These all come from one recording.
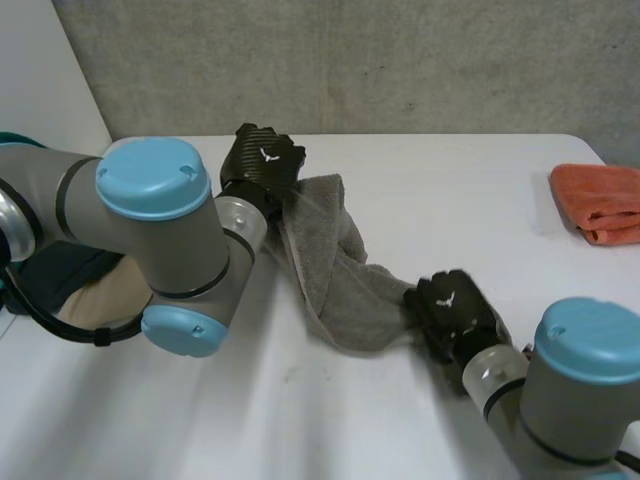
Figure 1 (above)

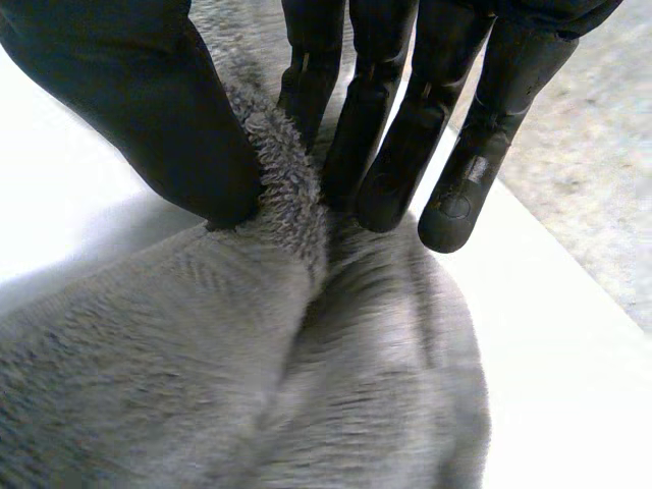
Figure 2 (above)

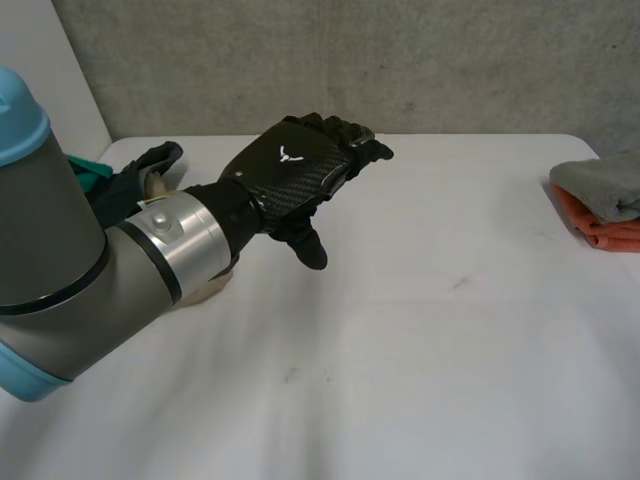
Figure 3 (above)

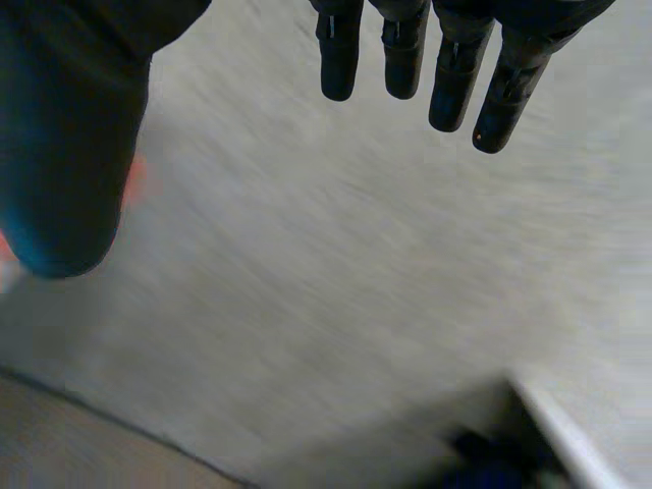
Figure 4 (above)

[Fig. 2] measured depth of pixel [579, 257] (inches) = 24
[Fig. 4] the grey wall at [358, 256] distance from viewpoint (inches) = 31
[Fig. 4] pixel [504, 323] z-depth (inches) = 36
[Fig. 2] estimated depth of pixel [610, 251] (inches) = 23
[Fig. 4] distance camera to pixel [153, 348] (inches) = 34
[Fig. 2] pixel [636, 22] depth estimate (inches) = 21
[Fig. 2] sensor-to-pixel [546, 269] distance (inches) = 17
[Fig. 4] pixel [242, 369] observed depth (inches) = 36
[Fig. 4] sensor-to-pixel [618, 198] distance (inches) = 31
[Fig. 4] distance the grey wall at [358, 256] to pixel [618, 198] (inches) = 21
